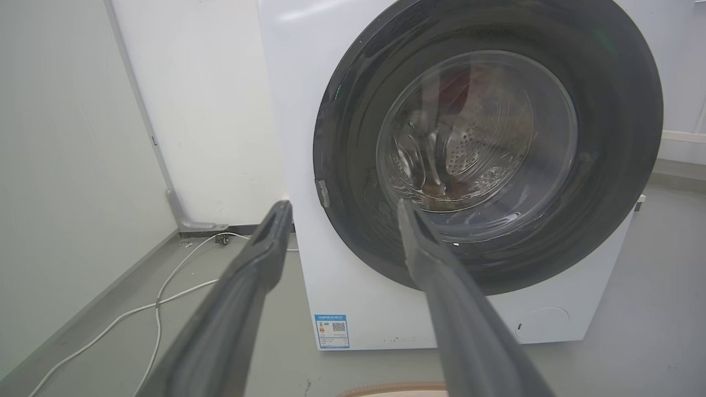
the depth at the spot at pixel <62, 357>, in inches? Roughly 27 in from the viewpoint.
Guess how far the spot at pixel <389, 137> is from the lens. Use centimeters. Looks like 44 cm.
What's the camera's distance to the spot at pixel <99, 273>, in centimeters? Looks like 82 cm.
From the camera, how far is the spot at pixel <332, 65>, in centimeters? Roughly 38 cm from the viewpoint.
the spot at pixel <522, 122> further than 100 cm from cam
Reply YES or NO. NO
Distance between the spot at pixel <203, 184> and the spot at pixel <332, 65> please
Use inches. It comes to 38 in.
